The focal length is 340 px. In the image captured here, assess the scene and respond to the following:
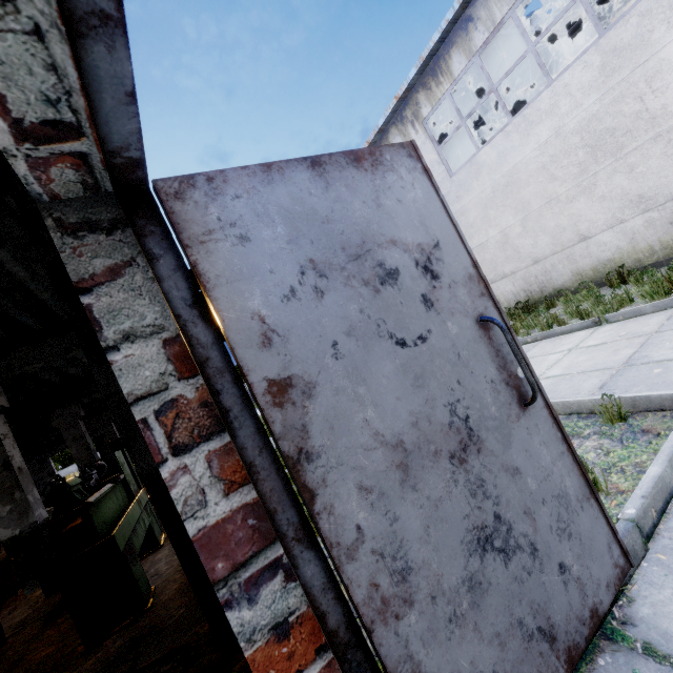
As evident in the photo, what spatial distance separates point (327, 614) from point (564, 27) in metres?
19.4

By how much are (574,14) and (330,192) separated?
17969 millimetres

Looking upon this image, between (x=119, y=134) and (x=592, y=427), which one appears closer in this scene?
(x=119, y=134)

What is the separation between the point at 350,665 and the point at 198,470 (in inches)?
28.4

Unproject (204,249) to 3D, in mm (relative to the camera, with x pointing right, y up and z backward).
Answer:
(-417, 274, -1062)

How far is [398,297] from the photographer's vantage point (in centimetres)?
133

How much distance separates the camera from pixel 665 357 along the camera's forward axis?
345 centimetres

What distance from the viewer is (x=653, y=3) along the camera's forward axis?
6227 mm

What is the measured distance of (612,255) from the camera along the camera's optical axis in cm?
816

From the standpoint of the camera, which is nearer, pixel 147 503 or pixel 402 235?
pixel 402 235

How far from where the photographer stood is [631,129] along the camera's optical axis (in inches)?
279

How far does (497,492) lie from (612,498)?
1338 millimetres

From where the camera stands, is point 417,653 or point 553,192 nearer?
point 417,653

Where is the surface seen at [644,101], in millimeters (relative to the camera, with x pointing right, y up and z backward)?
(6206, 4742, -6789)

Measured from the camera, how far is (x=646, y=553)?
5.32 feet

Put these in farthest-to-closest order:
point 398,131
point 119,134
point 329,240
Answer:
point 398,131 → point 329,240 → point 119,134

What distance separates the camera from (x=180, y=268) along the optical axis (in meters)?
1.06

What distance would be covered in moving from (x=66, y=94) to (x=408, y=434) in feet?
4.29

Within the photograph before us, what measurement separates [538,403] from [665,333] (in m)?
3.91

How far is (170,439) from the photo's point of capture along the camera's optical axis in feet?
3.16

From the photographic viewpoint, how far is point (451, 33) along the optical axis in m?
9.20

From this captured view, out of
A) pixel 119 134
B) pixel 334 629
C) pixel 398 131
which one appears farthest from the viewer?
pixel 398 131

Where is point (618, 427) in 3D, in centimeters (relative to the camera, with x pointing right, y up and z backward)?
(225, -73, -268)
